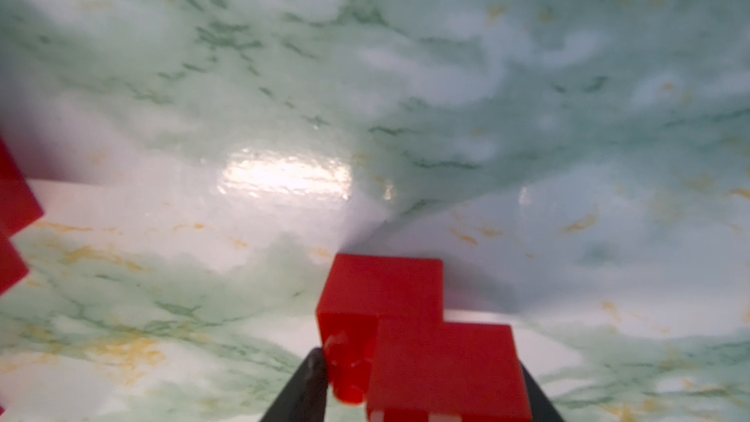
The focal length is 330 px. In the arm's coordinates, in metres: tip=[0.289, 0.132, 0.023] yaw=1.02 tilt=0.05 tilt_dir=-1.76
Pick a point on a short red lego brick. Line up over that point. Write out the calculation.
Short red lego brick: at (374, 287)
Spot straight below the gripper: (401, 323)
Offset right in the image ≈ -0.007 m
Offset up in the image ≈ 0.026 m
Image right, in the arm's axes = (cos(yaw), sin(yaw)) = (cos(1.02), sin(1.02)) = (0.523, 0.852)
Image up, in the arm's axes = (-sin(yaw), cos(yaw)) = (-0.852, 0.523)
Move = offset right * image right + offset up * image up = -0.007 * (0.523, 0.852) + 0.026 * (-0.852, 0.523) = (-0.026, 0.008) m
New position = tip + move = (0.289, 0.132) + (-0.026, 0.008) = (0.263, 0.140) m
Length of the move = sqrt((-0.026)^2 + 0.008^2) = 0.027 m
Lined up to begin with (within 0.02 m)? 0.027 >= 0.02, so no
